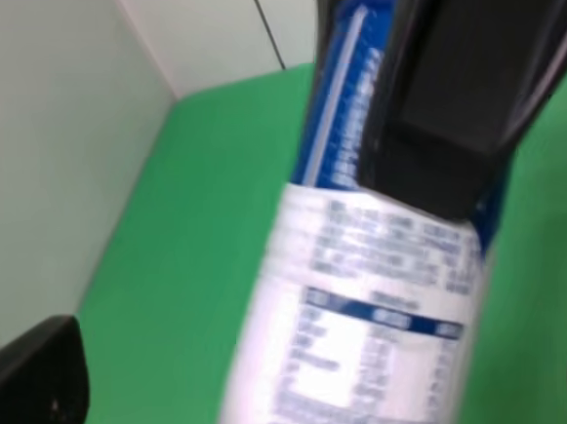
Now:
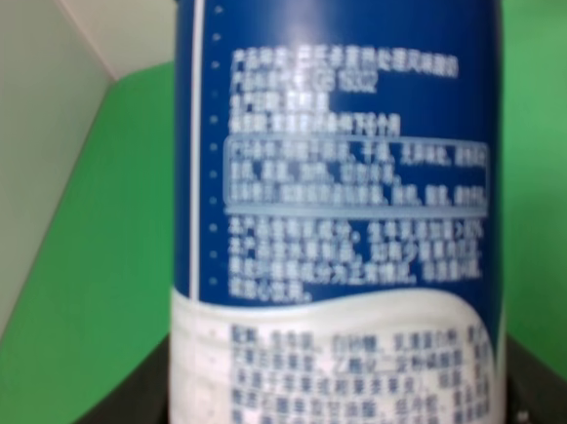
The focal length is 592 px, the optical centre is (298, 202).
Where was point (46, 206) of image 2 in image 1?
[112, 201]
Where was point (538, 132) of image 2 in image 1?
[560, 153]
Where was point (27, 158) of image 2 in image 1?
[99, 158]
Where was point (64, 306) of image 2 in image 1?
[128, 289]
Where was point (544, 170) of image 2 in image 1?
[563, 187]
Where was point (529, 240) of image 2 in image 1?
[546, 248]
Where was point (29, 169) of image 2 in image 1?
[100, 167]
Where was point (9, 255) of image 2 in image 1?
[80, 243]
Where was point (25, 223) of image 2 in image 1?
[95, 215]
